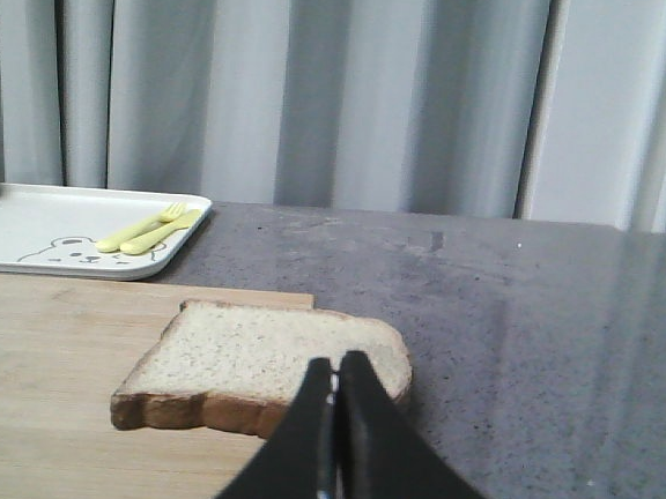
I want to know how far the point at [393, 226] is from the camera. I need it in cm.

It's roughly 69 cm from the lens.

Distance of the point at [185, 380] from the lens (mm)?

It's 273 mm away.

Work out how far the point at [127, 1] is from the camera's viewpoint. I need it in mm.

683 mm, roughly.

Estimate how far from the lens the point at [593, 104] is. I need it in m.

The depth is 0.70 m.

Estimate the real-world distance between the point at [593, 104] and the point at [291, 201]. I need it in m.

About 0.40 m apart.

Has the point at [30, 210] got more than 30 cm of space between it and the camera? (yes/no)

Yes.

